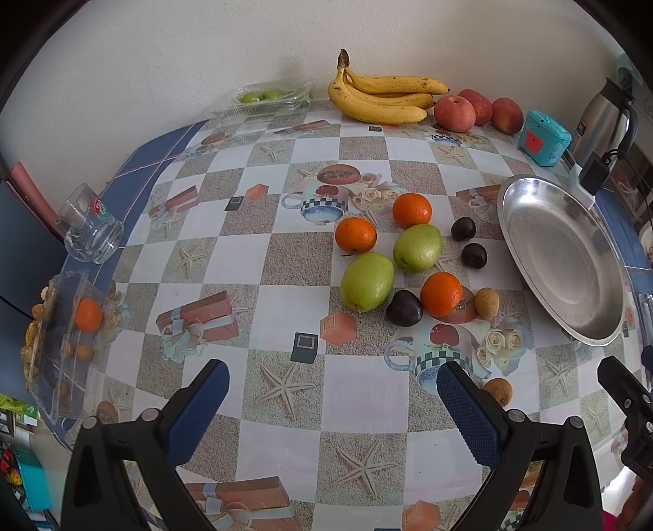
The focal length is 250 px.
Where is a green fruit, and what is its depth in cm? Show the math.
Position in the image: (366, 284)
Edges: (354, 310), (379, 253)
Span in pixels = sqrt((379 - 354)**2 + (310 - 253)**2) = 62 px
True span ~ 4.9 cm
Depth = focal length * true span / span in pixels = 250 * 4.9 / 62 = 19.8 cm
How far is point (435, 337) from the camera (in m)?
0.193
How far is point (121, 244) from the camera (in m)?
0.286
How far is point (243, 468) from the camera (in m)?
0.156
